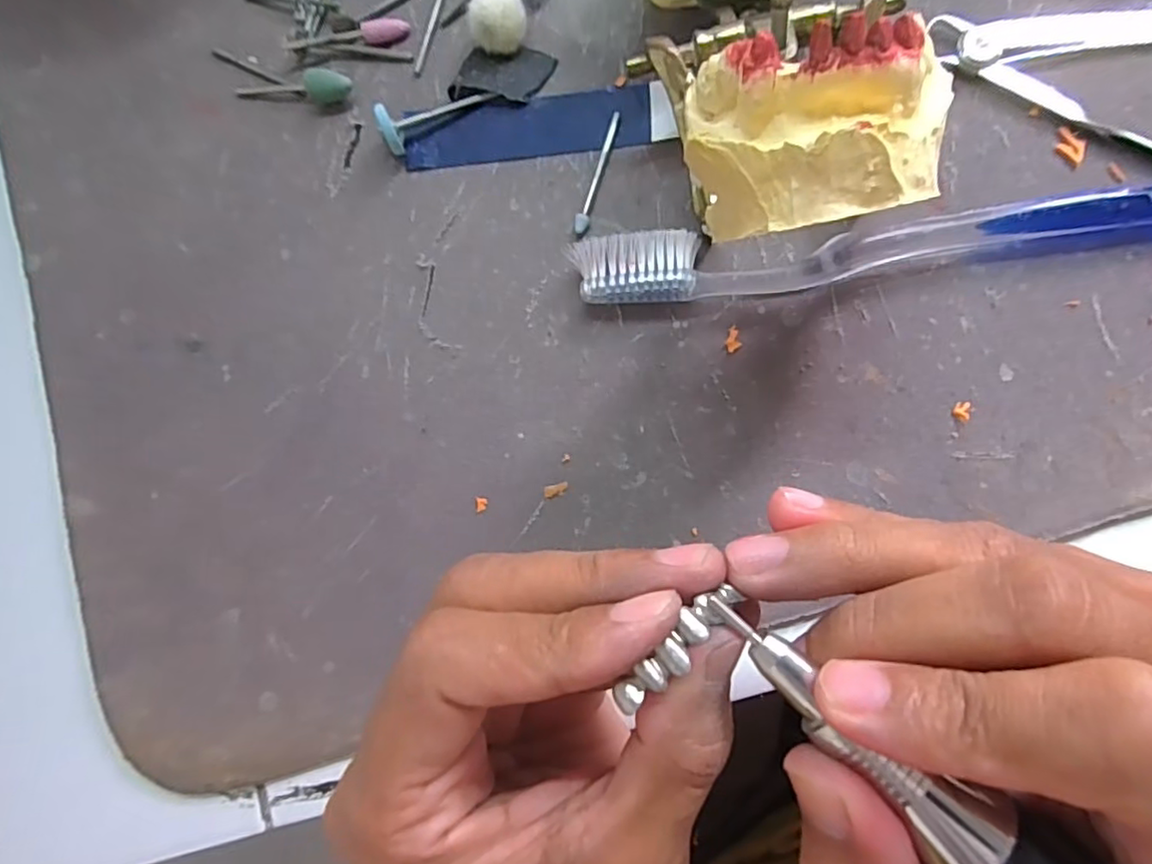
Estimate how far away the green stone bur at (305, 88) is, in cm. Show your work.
Edge pixels: (237, 88), (348, 102)
Real size ≈ 3.9 cm
Size in pixels = √((348 − 237)² + (102 − 88)²) = 112 px
Focal length ≈ 620 px
Depth = focal length × real size / size in pixels = 620 × 3.9 / 112 = 21.6 cm
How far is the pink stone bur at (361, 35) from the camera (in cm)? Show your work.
Edge pixels: (289, 42), (407, 38)
Real size ≈ 4.1 cm
Size in pixels = √((407 − 289)² + (42 − 38)²) = 118 px
Depth = focal length × real size / size in pixels = 620 × 4.1 / 118 = 21.5 cm
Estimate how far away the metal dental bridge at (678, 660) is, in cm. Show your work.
Edge pixels: (611, 694), (745, 601)
Real size ≈ 3.0 cm
Size in pixels = √((745 − 611)² + (694 − 601)²) = 163 px
Depth = focal length × real size / size in pixels = 620 × 3.0 / 163 = 11.4 cm
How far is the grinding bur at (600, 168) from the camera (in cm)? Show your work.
Edge pixels: (615, 112), (577, 239)
Real size ≈ 4.3 cm
Size in pixels = √((615 − 577)² + (239 − 112)²) = 133 px
Depth = focal length × real size / size in pixels = 620 × 4.3 / 133 = 20.0 cm
